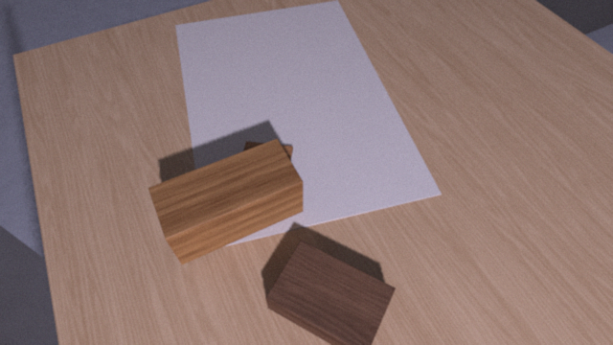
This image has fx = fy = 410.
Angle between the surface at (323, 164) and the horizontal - 0 degrees
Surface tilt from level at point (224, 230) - 90 degrees
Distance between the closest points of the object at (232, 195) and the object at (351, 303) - 4.4 cm
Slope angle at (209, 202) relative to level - 0 degrees
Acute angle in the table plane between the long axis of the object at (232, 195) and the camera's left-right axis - 27 degrees
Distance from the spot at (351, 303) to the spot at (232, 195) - 15.8 cm
